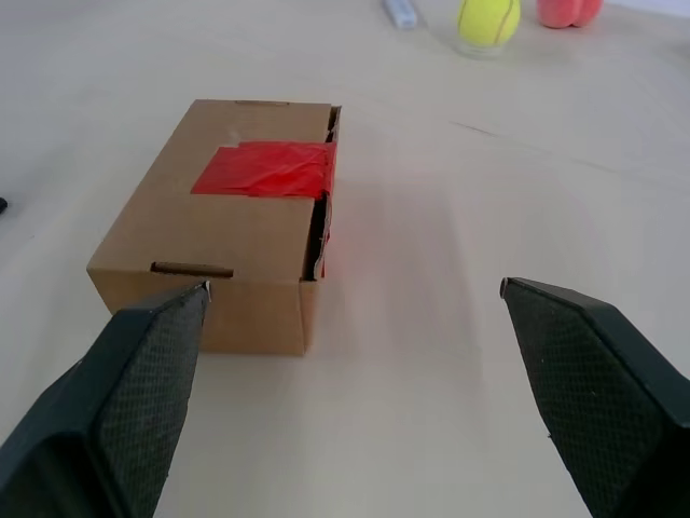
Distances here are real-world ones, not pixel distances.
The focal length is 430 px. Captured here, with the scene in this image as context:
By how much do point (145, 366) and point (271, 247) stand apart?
10.5 cm

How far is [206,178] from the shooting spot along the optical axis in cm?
20.5

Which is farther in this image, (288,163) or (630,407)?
(288,163)

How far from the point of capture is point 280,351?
0.634ft

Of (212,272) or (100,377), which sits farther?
(212,272)

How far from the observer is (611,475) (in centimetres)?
6.4

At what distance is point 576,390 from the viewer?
0.072m

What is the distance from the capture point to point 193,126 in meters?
0.244

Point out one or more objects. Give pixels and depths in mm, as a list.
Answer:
- red tape [265, 169]: 209 mm

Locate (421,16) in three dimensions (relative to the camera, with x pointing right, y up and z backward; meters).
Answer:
(0.105, 0.300, -0.525)

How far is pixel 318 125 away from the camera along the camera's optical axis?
0.798 feet

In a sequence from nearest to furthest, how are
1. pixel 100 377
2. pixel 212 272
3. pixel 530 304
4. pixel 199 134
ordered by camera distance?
pixel 100 377 → pixel 530 304 → pixel 212 272 → pixel 199 134

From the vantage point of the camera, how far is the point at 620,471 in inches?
2.46

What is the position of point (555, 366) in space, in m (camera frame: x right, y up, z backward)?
(0.041, -0.021, -0.079)

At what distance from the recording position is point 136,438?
0.064 metres

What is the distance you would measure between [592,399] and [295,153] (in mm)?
180

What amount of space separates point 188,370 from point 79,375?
0.096 ft

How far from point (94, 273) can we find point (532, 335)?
155 mm
